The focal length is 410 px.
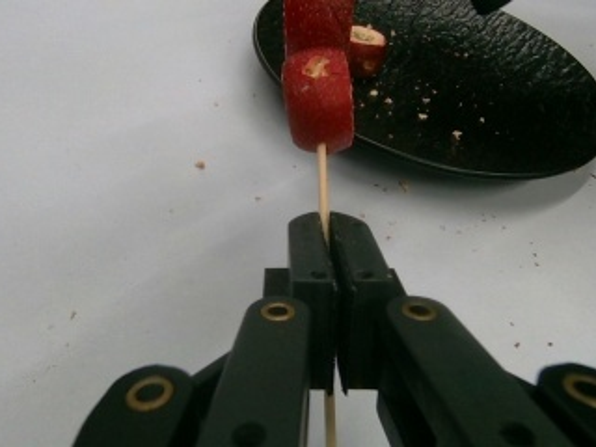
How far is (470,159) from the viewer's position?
188 mm

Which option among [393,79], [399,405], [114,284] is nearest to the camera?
[399,405]

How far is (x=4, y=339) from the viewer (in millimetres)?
124

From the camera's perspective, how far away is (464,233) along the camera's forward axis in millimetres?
184

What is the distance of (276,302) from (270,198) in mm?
109

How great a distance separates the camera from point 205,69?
0.23 metres

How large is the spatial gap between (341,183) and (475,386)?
145 mm

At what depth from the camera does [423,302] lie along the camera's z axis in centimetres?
7.2

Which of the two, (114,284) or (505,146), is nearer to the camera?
(114,284)

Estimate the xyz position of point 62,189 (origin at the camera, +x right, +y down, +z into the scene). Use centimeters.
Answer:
(-9.8, -1.4, 16.4)

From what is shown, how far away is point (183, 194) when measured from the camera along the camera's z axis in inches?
6.79

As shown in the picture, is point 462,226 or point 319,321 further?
point 462,226

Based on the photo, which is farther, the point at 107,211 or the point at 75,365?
the point at 107,211

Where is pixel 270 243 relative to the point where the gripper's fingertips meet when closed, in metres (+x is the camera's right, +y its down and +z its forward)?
(-0.017, 0.000, 0.050)

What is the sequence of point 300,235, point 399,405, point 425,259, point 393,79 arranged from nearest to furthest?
point 399,405, point 300,235, point 425,259, point 393,79

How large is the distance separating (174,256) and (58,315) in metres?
0.04

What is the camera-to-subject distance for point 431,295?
0.16m

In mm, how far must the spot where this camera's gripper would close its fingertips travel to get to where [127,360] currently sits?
71

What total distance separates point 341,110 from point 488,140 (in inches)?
5.79

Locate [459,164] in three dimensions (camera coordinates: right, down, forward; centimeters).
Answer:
(7.0, -2.6, 17.9)

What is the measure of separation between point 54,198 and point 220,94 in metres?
0.10

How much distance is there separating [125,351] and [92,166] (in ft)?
0.29

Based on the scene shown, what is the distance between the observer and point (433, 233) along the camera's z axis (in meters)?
0.18

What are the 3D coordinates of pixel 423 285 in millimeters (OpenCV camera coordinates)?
(50, 25, 163)

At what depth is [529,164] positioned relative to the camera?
191 millimetres

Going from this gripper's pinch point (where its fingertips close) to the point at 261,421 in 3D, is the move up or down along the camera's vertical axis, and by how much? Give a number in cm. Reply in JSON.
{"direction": "down", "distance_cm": 1.6}

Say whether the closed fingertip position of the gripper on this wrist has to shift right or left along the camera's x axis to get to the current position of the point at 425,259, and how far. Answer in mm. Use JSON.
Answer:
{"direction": "right", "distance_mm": 48}
